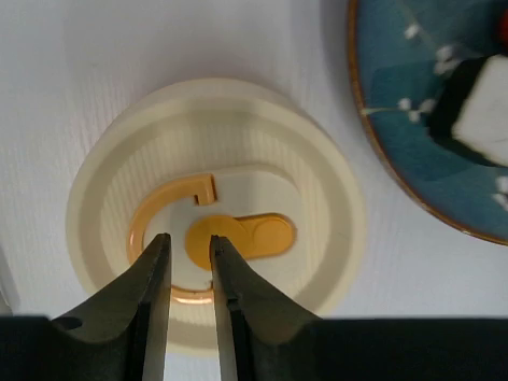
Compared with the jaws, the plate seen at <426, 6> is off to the right.
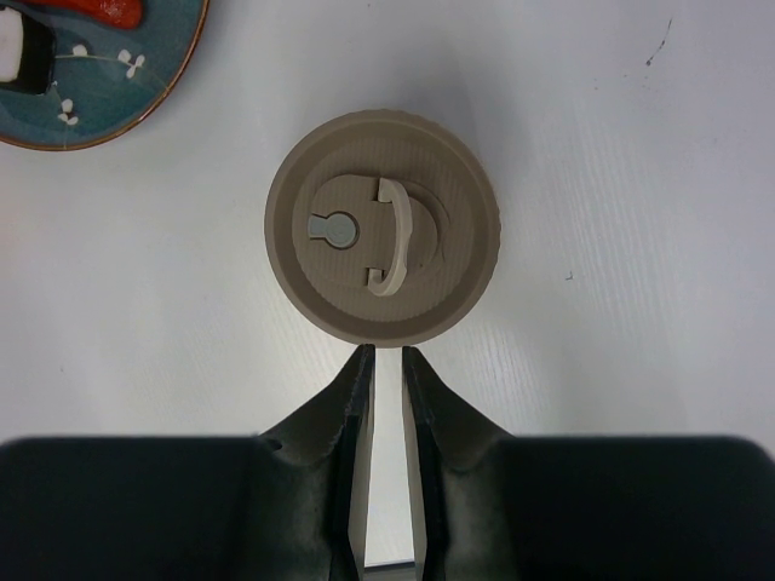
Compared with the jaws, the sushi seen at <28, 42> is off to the left.
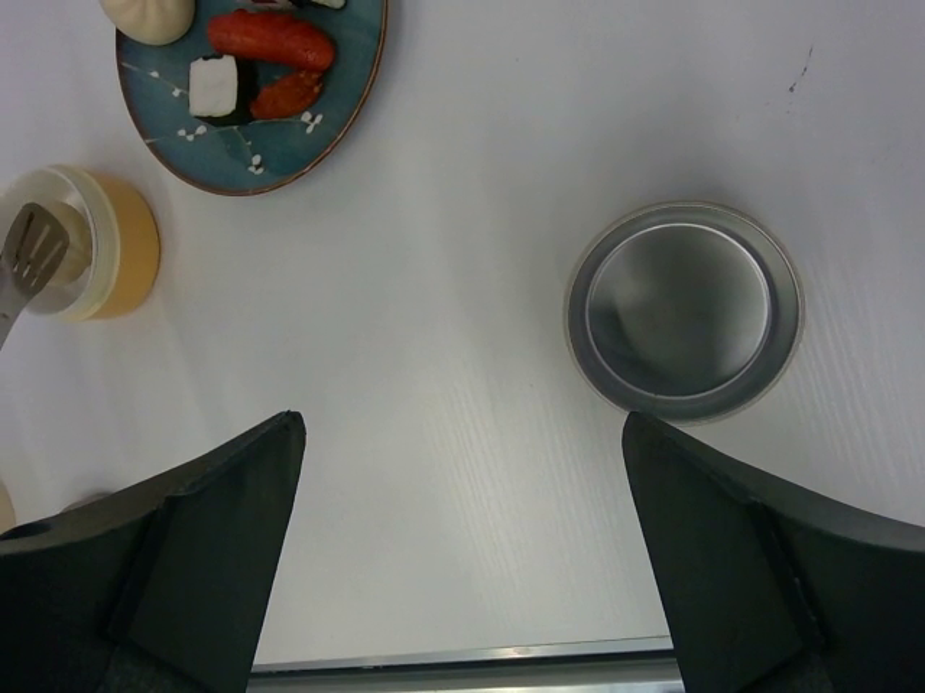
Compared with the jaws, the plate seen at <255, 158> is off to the left.
